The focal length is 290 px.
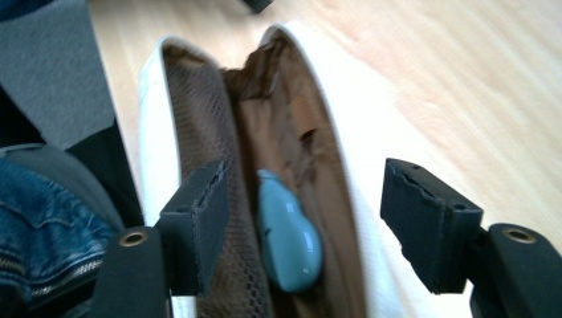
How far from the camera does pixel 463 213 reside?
0.07 metres

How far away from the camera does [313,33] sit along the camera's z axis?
1.023 feet

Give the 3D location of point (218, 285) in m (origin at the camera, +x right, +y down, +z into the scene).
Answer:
(-0.031, 0.063, 0.143)

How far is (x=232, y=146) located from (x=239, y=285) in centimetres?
8.5

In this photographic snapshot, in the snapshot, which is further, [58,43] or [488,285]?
[58,43]

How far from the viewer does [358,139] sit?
0.26 meters

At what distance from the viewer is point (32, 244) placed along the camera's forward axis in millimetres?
206

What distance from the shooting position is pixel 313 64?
0.16 metres

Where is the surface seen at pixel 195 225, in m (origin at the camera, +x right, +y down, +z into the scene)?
(-0.020, 0.016, 0.068)

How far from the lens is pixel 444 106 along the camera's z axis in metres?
0.28

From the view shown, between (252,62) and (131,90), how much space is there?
0.13m

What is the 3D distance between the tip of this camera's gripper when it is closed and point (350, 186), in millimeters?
29

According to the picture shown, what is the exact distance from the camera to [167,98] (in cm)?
15.2

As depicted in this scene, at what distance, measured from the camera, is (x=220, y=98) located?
0.20 meters

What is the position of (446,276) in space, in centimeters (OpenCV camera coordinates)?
(4.1, 2.9, 7.1)

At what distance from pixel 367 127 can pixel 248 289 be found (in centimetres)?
17.9

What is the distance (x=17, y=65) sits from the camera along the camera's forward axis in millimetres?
1004

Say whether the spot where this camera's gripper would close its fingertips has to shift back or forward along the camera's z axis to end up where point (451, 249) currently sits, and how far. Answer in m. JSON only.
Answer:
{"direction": "back", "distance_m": 0.043}

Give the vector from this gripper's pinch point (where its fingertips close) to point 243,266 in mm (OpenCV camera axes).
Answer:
(-29, 52, 43)

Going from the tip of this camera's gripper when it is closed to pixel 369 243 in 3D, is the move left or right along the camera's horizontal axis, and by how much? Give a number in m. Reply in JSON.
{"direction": "right", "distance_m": 0.028}

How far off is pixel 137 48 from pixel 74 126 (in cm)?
81.6

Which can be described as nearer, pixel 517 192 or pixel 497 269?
pixel 497 269

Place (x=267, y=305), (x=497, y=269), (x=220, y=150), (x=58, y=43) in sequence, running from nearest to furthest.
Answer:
(x=497, y=269), (x=267, y=305), (x=220, y=150), (x=58, y=43)

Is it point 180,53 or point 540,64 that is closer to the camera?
point 180,53

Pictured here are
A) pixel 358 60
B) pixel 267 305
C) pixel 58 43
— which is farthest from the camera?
pixel 58 43

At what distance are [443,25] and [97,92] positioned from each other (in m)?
1.04

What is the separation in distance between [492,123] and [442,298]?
0.17m
